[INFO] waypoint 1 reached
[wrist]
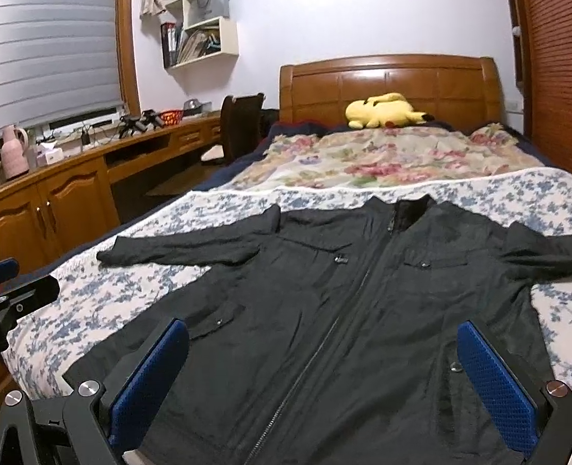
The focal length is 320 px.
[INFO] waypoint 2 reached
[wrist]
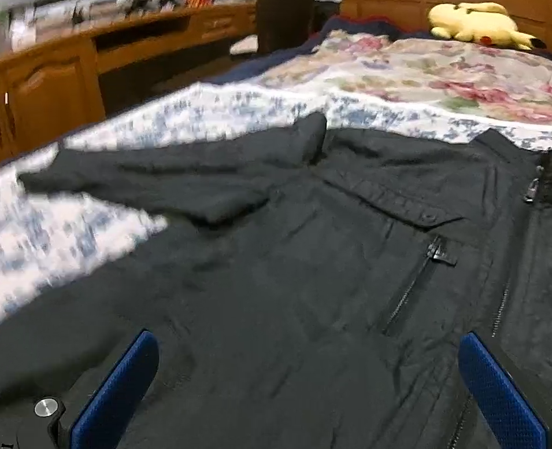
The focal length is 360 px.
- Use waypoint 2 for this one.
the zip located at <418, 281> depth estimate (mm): 255
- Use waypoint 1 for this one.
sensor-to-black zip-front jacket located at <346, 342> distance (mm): 336
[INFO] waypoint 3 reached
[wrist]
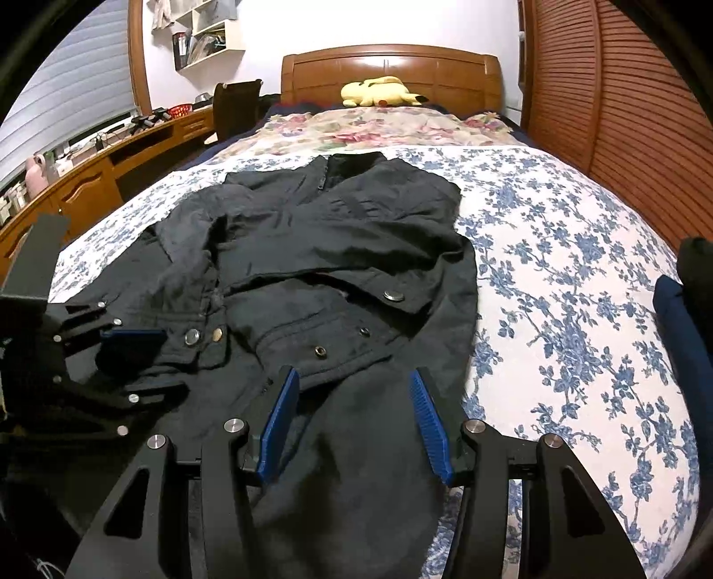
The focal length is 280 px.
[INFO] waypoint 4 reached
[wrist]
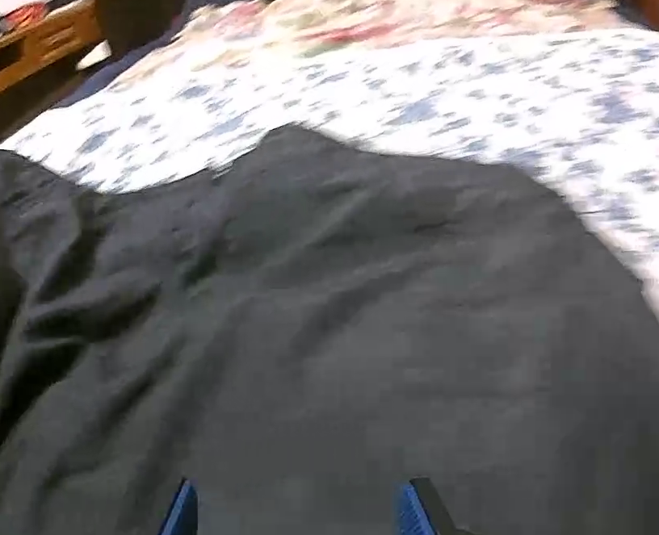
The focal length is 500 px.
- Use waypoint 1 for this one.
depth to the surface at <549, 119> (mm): 1019
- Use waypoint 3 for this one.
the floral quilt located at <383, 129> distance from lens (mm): 967
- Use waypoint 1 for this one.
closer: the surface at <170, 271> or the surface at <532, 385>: surface at <532, 385>
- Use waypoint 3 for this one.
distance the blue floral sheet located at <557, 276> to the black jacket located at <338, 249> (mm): 245
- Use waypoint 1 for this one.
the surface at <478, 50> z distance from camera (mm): 1503
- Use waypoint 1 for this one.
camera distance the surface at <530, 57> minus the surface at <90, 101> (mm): -443
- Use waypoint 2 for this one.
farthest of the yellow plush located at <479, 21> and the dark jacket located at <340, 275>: yellow plush
